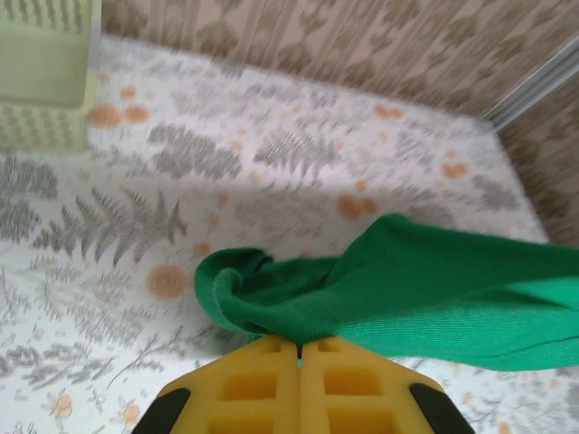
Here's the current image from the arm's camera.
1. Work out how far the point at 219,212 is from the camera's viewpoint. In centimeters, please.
roughly 45.9 cm
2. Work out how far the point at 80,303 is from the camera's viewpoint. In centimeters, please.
roughly 35.0 cm
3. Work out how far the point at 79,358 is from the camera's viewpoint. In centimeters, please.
roughly 32.9 cm
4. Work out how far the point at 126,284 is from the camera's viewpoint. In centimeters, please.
roughly 37.6 cm
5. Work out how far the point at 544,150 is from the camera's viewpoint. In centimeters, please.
roughly 79.4 cm
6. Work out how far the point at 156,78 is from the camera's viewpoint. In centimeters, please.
roughly 51.9 cm
